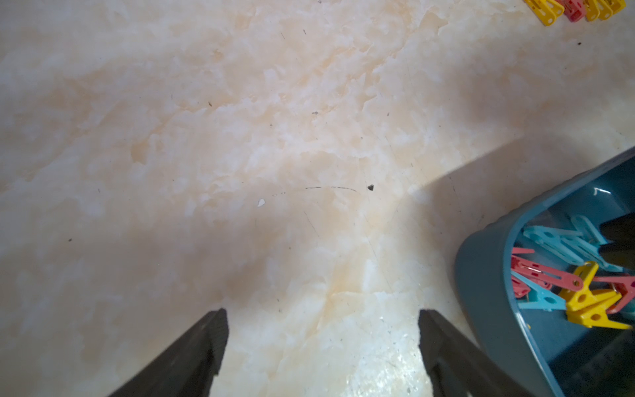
Prompt: Quick one: depth of the yellow A-shaped plastic clothespin at pixel (x=578, y=299)? Give it in cm.
Response: 19.8 cm.

Prompt: If I'm looking through this camera, how far away is the red clothespin at pixel (x=534, y=270)? Give it in cm.
Response: 19.6 cm.

Prompt: Looking at the gripper, is the red clothespin at pixel (x=534, y=270) off to its left or its right?
Response: Right.

